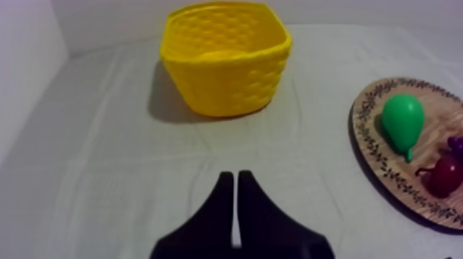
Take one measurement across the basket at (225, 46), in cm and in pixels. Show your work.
Real span: about 17.5 cm
Opposite edges: (162, 59), (286, 59)
Span in pixels = 286 - 162 = 124 px
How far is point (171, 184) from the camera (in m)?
0.341
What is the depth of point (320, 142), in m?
0.371
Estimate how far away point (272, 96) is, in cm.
43.2
